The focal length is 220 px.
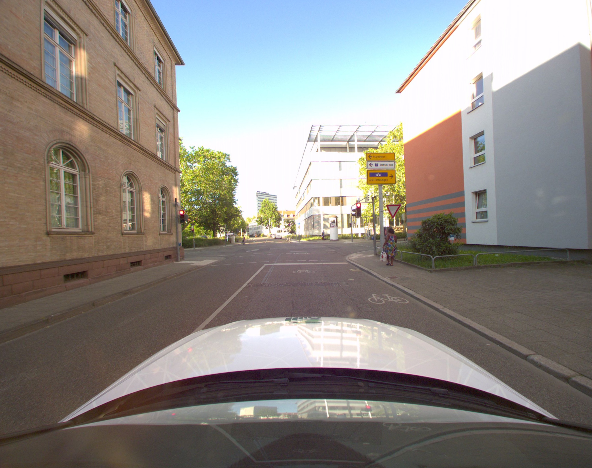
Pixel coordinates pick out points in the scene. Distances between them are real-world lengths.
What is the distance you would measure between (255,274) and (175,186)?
9.88m

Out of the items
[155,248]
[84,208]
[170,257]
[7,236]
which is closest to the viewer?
[7,236]

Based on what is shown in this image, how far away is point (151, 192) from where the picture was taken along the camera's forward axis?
11.7 metres

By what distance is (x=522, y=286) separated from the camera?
5.21 m

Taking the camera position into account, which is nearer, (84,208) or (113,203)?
(84,208)

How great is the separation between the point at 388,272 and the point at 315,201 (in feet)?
147

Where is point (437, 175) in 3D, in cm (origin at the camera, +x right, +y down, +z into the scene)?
(851, -352, 1378)

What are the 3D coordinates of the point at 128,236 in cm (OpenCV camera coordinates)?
(-760, 17, 982)

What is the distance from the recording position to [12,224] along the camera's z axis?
5.51 meters

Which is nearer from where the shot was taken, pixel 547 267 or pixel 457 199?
pixel 547 267

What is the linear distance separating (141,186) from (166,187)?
2592 millimetres

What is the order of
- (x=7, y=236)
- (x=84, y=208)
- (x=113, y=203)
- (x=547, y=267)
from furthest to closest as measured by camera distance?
(x=113, y=203), (x=84, y=208), (x=547, y=267), (x=7, y=236)

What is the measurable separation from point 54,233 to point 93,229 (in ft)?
4.79

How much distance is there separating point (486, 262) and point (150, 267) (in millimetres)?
14445

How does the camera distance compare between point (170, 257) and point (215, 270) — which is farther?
point (170, 257)

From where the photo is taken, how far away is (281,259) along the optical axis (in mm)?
13001

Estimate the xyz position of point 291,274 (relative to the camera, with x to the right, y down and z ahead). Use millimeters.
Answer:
(-319, 1558, 8330)

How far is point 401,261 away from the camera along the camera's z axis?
9675mm

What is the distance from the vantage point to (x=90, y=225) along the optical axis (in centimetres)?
782

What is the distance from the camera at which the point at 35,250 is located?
601 cm

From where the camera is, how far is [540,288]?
5.00m

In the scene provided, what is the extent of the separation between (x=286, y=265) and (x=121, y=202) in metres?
7.59

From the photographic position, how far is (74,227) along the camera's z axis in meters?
7.57
